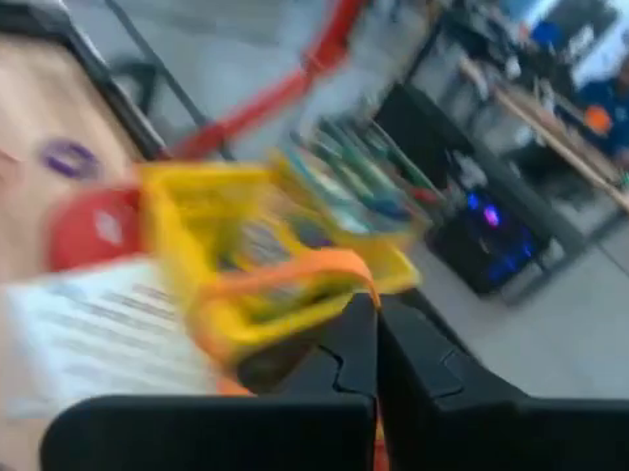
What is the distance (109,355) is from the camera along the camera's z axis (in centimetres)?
21.3

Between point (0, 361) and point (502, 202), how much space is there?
2.135 metres

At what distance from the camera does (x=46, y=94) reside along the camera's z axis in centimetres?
52.8

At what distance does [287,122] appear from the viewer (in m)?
2.554

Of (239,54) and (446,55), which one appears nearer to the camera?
(446,55)

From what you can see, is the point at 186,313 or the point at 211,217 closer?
the point at 186,313

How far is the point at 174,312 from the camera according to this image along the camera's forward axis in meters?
0.247

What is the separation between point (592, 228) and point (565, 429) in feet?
8.097

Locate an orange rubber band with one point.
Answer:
[300,268]

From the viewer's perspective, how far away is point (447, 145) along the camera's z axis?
2.084 metres

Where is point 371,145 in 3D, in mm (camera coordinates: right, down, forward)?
(38, -60, 281)

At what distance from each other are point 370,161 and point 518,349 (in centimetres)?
218.4

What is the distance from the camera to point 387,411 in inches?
3.33

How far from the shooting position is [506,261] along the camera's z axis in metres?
2.127

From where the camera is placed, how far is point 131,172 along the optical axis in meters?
0.508

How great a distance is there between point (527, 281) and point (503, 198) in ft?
1.853

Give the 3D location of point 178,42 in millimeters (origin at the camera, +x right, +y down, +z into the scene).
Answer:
(-840, -1204, 2689)

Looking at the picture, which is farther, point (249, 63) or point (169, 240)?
point (249, 63)
